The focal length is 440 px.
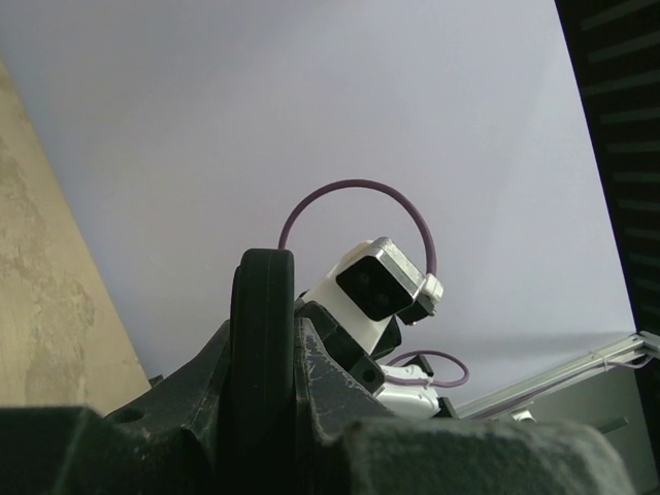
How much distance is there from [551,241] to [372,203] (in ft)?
1.178

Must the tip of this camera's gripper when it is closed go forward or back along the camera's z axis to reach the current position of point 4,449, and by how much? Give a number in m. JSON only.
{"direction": "back", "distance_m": 0.117}

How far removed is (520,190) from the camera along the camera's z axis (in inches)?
33.79

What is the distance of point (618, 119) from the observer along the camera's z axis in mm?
2294

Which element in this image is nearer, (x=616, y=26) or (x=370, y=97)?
(x=370, y=97)

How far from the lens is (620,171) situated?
242.1 centimetres

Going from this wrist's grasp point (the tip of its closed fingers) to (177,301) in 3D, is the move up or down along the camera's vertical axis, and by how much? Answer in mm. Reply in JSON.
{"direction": "down", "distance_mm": 72}

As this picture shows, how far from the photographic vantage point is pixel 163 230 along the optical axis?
2.498 feet

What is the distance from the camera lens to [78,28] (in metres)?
0.697

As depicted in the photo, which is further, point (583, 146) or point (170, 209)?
point (583, 146)

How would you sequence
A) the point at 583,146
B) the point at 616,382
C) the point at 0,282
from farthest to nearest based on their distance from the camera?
the point at 616,382 > the point at 583,146 > the point at 0,282

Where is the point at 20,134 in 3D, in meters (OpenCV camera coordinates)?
(-0.463, -0.169, 0.622)

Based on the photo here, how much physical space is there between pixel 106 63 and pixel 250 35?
24.5 cm

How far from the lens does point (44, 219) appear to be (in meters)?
0.602

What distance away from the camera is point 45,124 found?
0.704 metres

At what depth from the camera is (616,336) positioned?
0.939 m

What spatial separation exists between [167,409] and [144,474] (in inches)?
1.02

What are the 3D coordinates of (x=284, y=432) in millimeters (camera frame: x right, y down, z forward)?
(-9, 35, 82)

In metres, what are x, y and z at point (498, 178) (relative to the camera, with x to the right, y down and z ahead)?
(0.310, -0.127, 0.848)

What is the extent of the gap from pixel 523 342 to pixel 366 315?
2.354 feet

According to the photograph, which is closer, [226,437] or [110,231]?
[226,437]

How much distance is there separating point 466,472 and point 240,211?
77.2 cm

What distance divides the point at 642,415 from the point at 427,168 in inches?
106.66

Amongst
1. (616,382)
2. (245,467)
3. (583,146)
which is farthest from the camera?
(616,382)

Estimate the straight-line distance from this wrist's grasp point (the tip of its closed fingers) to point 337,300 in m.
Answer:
0.156

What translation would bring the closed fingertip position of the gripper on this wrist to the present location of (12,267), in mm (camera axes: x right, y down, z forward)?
(-351, -3, 338)

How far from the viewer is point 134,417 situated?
0.069 metres
